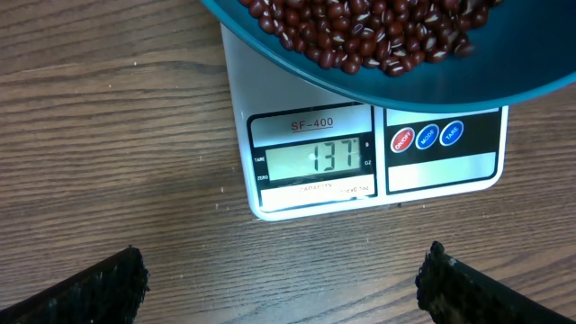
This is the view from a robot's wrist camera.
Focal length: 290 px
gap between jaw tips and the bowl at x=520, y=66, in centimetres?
Approximately 10.3 cm
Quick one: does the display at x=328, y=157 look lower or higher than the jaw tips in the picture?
Higher
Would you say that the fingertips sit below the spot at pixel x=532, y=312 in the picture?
No
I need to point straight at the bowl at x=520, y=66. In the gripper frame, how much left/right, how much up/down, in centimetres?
Right by 7.9 cm, up by 5.9 cm
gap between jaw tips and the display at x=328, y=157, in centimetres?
Approximately 8.0 cm
